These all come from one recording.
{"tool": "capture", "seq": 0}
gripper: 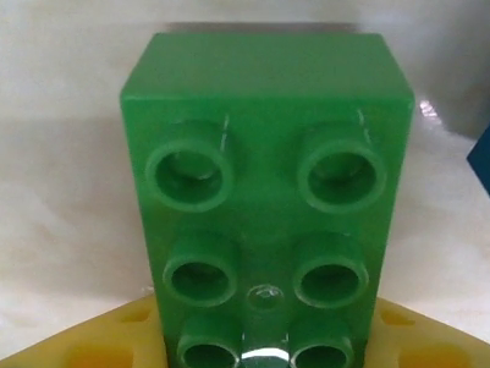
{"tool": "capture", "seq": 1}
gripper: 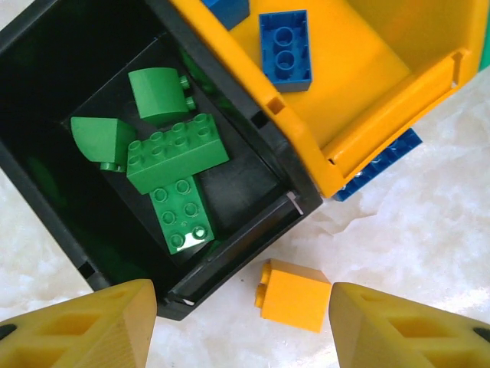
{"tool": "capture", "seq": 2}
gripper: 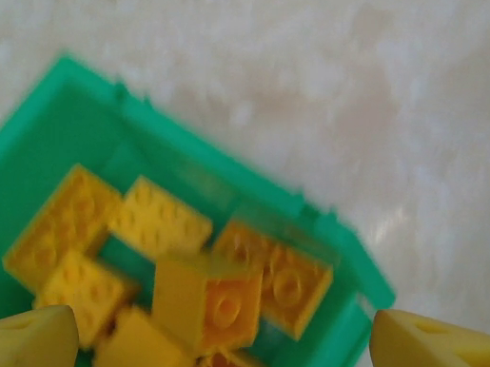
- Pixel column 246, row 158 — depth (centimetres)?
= 22.5
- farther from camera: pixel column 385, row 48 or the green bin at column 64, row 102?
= pixel column 385, row 48
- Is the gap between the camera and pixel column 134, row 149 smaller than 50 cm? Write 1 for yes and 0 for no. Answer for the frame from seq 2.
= 1
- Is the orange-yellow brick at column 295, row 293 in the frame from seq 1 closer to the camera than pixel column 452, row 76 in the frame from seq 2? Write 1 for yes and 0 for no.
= 1
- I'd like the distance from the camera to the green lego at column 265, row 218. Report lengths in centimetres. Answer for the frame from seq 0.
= 6.3
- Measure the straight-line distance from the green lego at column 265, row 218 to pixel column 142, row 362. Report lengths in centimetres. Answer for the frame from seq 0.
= 2.8
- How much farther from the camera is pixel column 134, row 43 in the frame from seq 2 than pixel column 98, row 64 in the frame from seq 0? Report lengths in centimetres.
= 17.2
